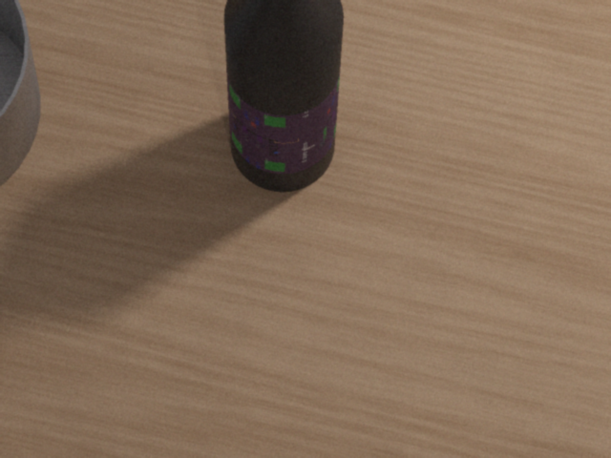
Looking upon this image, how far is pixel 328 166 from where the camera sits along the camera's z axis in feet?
5.42

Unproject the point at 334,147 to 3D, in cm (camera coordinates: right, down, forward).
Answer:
(2.4, -6.8, 164.9)

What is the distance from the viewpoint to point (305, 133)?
5.048ft

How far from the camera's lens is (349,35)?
1697 mm

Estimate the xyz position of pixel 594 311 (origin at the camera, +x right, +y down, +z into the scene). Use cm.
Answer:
(23.6, 6.7, 161.1)

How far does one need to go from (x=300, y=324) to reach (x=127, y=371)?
0.475ft

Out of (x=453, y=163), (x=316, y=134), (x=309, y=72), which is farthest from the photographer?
(x=453, y=163)

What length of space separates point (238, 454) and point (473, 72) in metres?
0.39

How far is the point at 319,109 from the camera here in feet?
4.96

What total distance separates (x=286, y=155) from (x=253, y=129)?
0.147 feet

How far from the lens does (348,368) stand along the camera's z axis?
159.0 centimetres

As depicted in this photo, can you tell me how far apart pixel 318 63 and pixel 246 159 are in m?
0.20

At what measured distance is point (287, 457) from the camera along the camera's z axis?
1563mm

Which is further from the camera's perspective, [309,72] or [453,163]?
[453,163]

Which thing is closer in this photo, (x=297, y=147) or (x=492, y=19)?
(x=297, y=147)

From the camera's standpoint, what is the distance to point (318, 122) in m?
1.53

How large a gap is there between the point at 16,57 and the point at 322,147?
0.29 meters

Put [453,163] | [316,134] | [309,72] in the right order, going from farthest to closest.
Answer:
[453,163] → [316,134] → [309,72]

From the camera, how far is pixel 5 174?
5.349ft

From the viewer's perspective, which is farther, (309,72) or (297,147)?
(297,147)

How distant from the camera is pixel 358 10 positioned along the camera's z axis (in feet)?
5.60

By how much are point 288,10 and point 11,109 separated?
28.0cm

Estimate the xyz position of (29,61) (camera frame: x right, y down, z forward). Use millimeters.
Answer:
(-220, -133, 1567)
